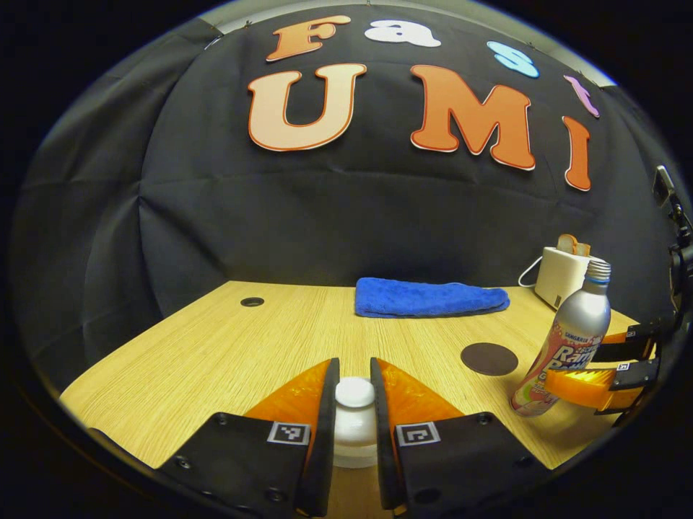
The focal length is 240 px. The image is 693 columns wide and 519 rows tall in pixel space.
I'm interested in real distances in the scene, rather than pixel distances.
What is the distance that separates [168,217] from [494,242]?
0.91 meters

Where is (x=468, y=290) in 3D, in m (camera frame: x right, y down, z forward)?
(0.300, 0.086, 0.509)

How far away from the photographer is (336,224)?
561 mm

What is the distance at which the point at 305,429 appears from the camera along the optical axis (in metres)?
0.06

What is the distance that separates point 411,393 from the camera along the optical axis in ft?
0.32

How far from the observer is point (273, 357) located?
0.30 m

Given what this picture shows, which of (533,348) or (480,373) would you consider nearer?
(480,373)

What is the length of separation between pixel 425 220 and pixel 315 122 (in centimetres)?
39.7

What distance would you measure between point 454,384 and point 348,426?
0.754ft

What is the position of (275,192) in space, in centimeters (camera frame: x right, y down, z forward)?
(-17.9, -19.1, 54.0)

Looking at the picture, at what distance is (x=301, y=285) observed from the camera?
62.4 centimetres

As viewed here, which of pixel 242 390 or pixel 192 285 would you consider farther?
pixel 192 285

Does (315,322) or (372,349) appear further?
(315,322)

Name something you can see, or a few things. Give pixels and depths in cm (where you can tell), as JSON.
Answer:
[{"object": "dark round coaster", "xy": [489, 358], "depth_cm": 27.7}, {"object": "teacup lid", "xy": [354, 425], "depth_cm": 8.2}, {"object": "water bottle", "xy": [567, 346]}, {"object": "white toaster", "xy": [559, 274]}, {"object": "table", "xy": [227, 346], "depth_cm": 31.2}, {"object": "blue towel", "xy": [429, 297], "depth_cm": 50.1}]

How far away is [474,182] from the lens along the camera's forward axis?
479mm

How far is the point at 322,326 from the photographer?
0.42 metres

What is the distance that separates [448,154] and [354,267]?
0.41 m

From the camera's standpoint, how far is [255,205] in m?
0.55
